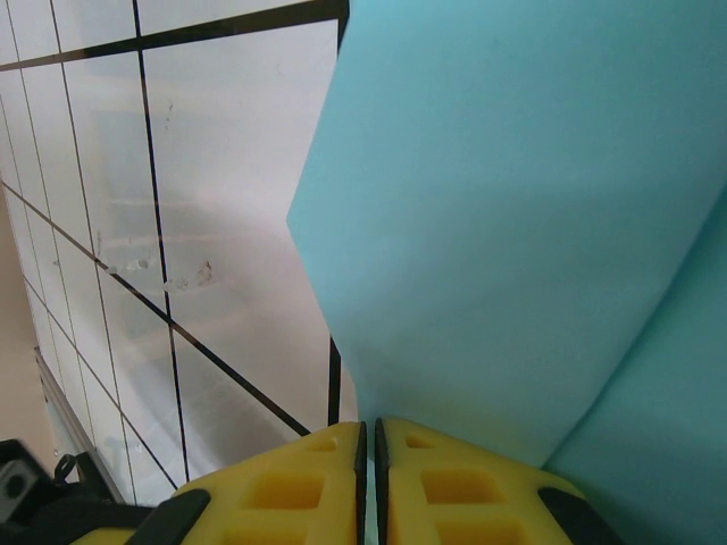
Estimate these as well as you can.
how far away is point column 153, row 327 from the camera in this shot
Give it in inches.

7.7 in

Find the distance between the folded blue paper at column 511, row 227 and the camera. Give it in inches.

2.6 in

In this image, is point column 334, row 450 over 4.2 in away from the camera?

nope

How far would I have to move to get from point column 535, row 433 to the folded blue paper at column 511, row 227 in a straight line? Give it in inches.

1.3 in

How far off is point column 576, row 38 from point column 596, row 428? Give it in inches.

2.0 in

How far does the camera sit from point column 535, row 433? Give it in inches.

2.7 in

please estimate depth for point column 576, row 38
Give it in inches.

2.1 in

